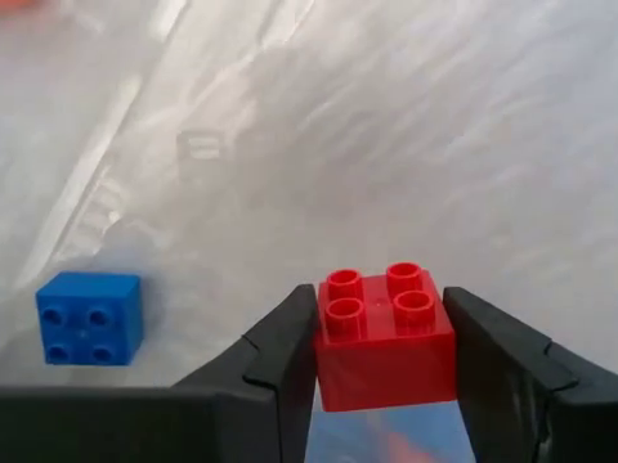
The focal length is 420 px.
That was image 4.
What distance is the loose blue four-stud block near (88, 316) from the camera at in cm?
15.6 cm
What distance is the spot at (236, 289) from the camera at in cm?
18.2 cm
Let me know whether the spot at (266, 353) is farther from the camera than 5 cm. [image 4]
yes
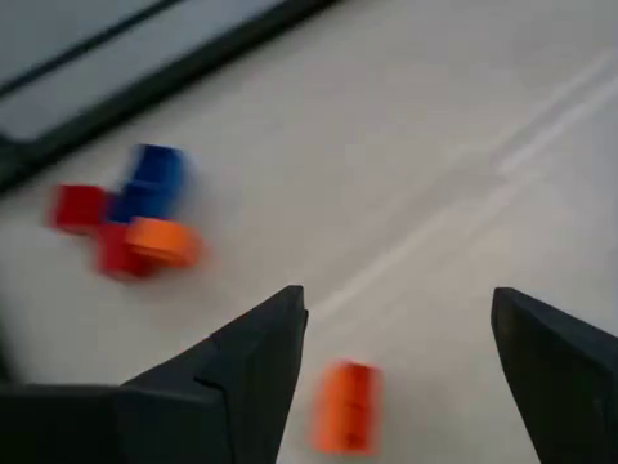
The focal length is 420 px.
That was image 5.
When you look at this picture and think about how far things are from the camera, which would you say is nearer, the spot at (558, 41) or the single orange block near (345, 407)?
the single orange block near (345, 407)
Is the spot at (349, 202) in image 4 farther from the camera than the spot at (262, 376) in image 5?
yes
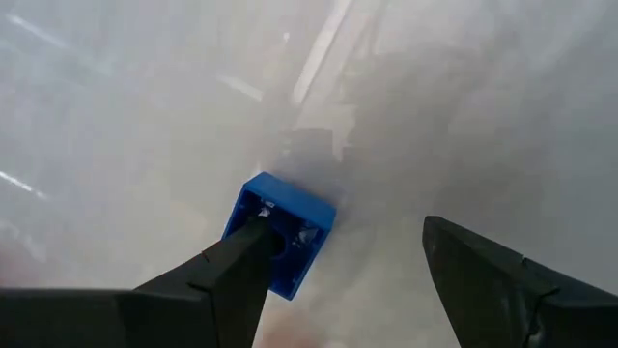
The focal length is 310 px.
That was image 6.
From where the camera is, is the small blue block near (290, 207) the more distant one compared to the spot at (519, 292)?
yes
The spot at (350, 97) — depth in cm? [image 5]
34.1 cm
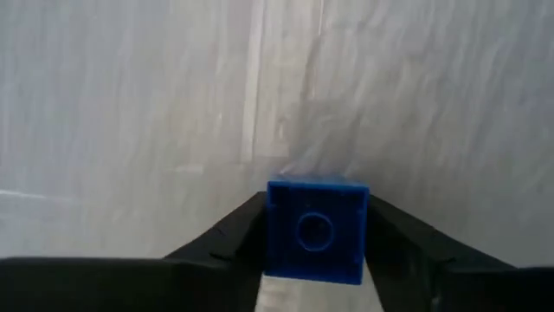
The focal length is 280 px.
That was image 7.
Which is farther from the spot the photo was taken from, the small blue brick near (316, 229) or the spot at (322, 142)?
the spot at (322, 142)
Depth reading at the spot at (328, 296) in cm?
11.3 cm
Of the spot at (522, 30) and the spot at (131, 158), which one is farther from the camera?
the spot at (131, 158)
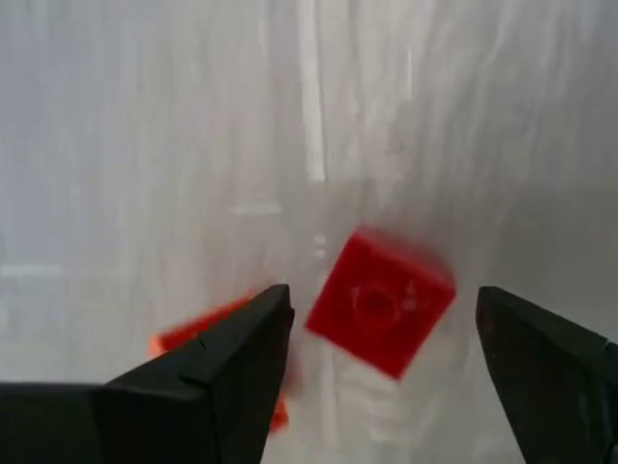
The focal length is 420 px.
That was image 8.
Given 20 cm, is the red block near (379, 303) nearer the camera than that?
yes
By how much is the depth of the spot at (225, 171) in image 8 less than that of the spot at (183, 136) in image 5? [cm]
20.7 cm
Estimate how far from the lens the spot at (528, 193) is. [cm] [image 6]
10.5 cm
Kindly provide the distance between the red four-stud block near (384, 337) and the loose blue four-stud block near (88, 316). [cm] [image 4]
12.0 cm
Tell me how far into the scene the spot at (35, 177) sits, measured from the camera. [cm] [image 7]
12.6 cm
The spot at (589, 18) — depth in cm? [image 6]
8.9 cm
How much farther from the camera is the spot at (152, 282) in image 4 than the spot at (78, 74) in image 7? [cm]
6.1 cm
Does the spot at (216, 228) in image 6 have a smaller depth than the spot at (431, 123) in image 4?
yes
